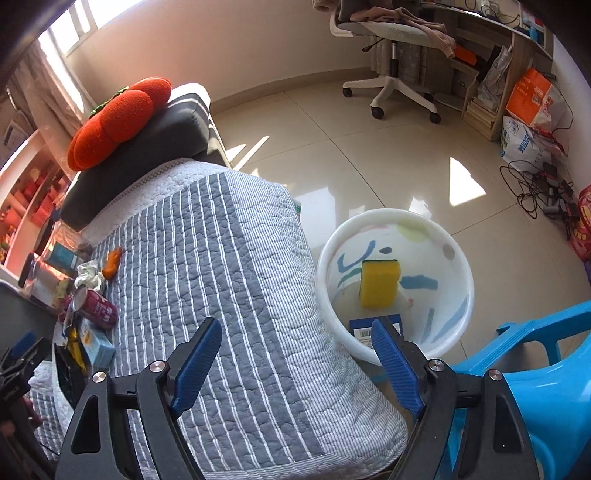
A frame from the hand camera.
- How much more distant than pixel (155, 150) is pixel (394, 75) (centimetres)?
- 40.2 centimeters
- Tell me how far into the scene pixel (301, 366) sits, measured from the camera. (in centimetres)
- 23.2 centimeters
- Can you estimate how far pixel (301, 366) is from pixel (353, 230) (centimetres)?
- 17.1 centimeters
- depth check: pixel (316, 98) vs pixel (287, 435), which is farther
- Pixel (316, 98)
- Of pixel (411, 157) and pixel (353, 230), which one is farther from the camera?
- Pixel (411, 157)
- In the actual world, pixel (287, 435) is how far from pixel (155, 150) (centimetres)?
- 63.5 centimeters
- Please give distance of pixel (394, 75) from pixel (411, 157). (in centimetres)
- 61.7 centimeters
